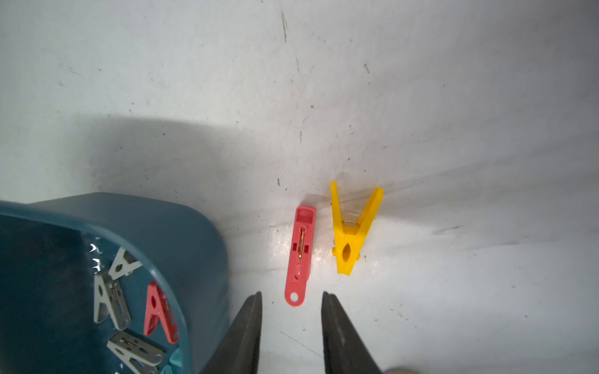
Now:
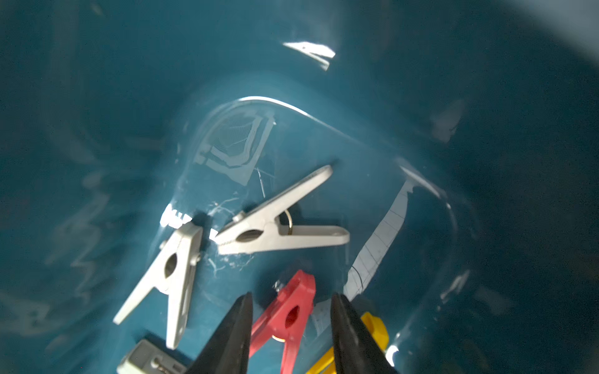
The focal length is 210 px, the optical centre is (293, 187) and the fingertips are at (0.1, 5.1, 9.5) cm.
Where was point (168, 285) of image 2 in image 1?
[104, 300]
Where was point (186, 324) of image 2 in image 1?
[130, 317]
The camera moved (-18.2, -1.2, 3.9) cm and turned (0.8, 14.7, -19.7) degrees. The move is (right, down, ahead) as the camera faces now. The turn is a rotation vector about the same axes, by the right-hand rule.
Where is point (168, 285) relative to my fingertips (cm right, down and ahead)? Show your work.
Same point in image 1: (104, 300)
Lens distortion: small
With the camera's turn undone = (104, 300) rotated by (-0.8, -14.7, 19.7) degrees = (-74, 238)
Parallax in x = -74 - 168 = -242 px
Pixels from centre = -74 - 293 = -367 px
Depth = (focal length × move right - pixels from centre × move ahead) / parallax = (210 × (-18.2) - (-367) × 3.9) / (-242) = (-3822 - (-1431.3)) / (-242) = -2390.7 / (-242) = 9.9 cm
Right of the camera ≈ -5.9 cm
Down from the camera ≈ 4.3 cm
Offset = (right, down, depth) - fingertips = (-5.9, 4.3, 9.9) - (0.1, 5.1, 9.5) = (-6.0, -0.8, 0.4) cm
Would closing now pinch that exact spot? no
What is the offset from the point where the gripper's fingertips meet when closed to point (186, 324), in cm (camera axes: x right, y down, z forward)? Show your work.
Same point in image 1: (130, 317)
Lens distortion: small
With the camera's turn undone = (130, 317) rotated by (-0.8, -14.7, 19.7) degrees = (-36, 270)
Parallax in x = -36 - 186 = -222 px
Pixels from centre = -36 - 293 = -329 px
Depth = (focal length × move right - pixels from centre × move ahead) / parallax = (210 × (-18.2) - (-329) × 3.9) / (-222) = (-3822 - (-1283.1)) / (-222) = -2538.9 / (-222) = 11.4 cm
Right of the camera ≈ -5.8 cm
Down from the camera ≈ 7.0 cm
Offset = (right, down, depth) - fingertips = (-5.8, 7.0, 11.4) - (0.1, 5.1, 9.5) = (-5.9, 1.9, 1.9) cm
Would closing now pinch that exact spot? no
